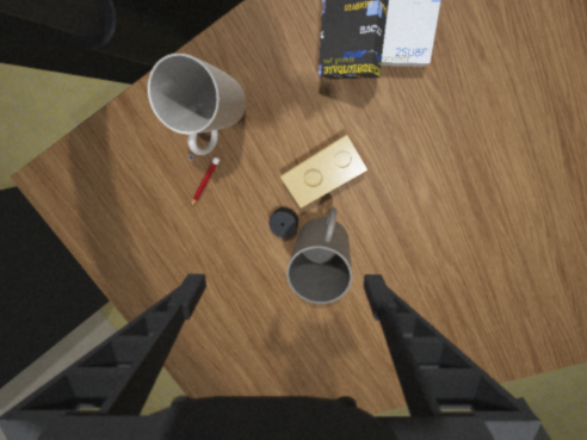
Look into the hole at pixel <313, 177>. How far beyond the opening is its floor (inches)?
0.4
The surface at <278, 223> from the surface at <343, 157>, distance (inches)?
5.7
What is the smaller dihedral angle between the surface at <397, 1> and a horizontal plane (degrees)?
0
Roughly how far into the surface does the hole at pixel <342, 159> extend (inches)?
0.3
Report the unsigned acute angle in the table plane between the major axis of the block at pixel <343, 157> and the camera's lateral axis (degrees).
33
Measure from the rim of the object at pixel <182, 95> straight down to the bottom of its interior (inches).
4.2
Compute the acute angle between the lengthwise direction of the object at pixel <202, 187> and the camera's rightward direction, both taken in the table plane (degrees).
57
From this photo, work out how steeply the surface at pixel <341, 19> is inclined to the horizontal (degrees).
25
